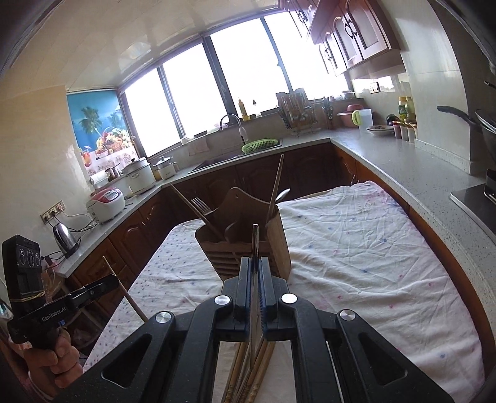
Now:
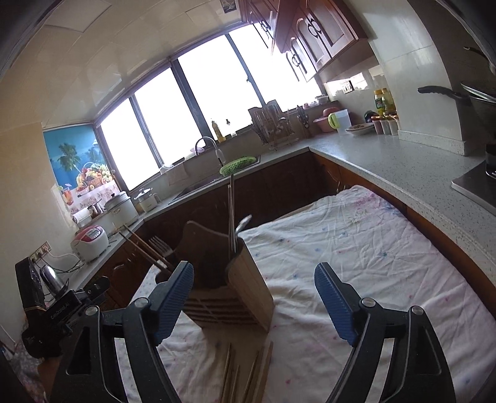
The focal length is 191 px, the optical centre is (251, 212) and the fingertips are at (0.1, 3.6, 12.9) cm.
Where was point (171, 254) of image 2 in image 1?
[209, 214]
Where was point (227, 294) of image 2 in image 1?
[261, 248]
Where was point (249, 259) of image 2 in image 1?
[280, 224]
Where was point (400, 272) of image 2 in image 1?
[395, 256]
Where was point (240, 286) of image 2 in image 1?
[273, 243]
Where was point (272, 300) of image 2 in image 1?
[290, 262]
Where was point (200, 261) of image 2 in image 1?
[237, 221]
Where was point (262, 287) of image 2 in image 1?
[285, 249]
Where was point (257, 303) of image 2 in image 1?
[281, 260]
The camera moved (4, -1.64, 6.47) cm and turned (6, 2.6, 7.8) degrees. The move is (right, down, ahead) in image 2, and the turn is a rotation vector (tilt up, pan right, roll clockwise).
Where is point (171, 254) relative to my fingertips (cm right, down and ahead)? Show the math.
Same point in image 1: (209, 214)
Lens distortion: too large to triangulate
Depth ≈ 28.6 cm
Right of the camera ≈ -13.1 cm
Down from the camera ≈ 7.0 cm
Offset = (right, down, depth) − fingertips = (-13.1, 7.0, 28.6) − (0.1, 3.6, 12.9) = (-13.2, 3.4, 15.7) cm
Between the fingers? no
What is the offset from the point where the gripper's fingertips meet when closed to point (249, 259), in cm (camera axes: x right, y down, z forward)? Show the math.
Same point in image 1: (280, 224)
Lens distortion: small
Corrected for the turn = (280, 224) rotated by (-6, -2.6, -7.8) degrees = (274, 241)
Disparity in x = 274 − 249 = 25 px
Pixels from centre = 274 − 251 = 23 px
Depth = (focal length × move right − pixels from centre × move ahead) ÷ disparity = (191 × 4 − 23 × 6.47) ÷ 25 = (764 − 148.81) ÷ 25 = 615.19 ÷ 25 = 24.6 cm
Right of the camera ≈ -0.3 cm
Down from the camera ≈ 6.2 cm
Offset = (right, down, depth) − fingertips = (-0.3, 6.2, 24.6) − (0.1, 3.6, 12.9) = (-0.4, 2.6, 11.7) cm
Between the fingers? no
